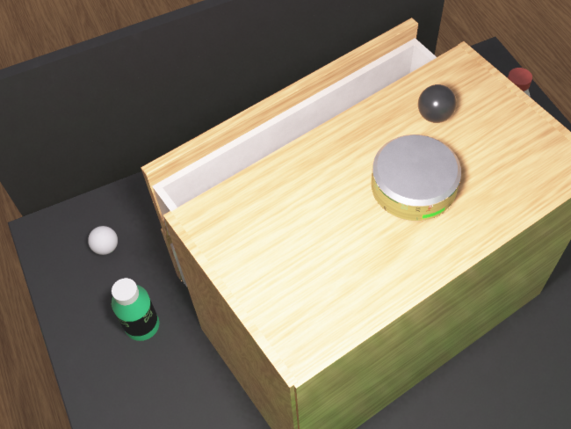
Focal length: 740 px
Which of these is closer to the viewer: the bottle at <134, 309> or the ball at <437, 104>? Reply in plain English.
Of the two, the bottle at <134, 309> and the ball at <437, 104>, the one nearest the camera is the ball.
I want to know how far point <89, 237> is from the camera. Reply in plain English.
Relative to the camera, point <89, 237> sits at a depth of 101.2 centimeters.
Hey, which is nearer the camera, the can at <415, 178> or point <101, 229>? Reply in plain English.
Checking the can at <415, 178> against point <101, 229>, the one with less depth is the can at <415, 178>.
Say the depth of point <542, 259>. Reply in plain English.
The camera's distance to point <542, 259> comes out to 84.2 centimeters.
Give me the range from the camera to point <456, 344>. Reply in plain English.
The camera's distance to point <456, 344> comes out to 88.8 centimeters.
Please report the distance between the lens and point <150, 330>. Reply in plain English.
The estimated depth of point <150, 330> from the camera is 95.0 centimeters.
